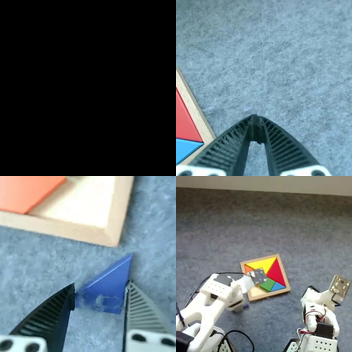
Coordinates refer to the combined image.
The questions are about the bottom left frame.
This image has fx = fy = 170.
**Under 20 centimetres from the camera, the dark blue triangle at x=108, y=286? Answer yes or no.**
yes

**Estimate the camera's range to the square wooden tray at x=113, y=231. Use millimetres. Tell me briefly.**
The distance between the lens and the square wooden tray at x=113, y=231 is 104 millimetres.

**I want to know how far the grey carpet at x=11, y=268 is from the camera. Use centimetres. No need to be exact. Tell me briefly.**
The camera is separated from the grey carpet at x=11, y=268 by 13 centimetres.

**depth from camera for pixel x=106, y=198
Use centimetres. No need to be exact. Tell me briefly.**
The camera is separated from pixel x=106, y=198 by 10 centimetres.

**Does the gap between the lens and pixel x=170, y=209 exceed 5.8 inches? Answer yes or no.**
no

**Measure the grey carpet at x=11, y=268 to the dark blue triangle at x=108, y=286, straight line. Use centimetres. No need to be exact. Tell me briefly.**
The grey carpet at x=11, y=268 and the dark blue triangle at x=108, y=286 are 7 centimetres apart.

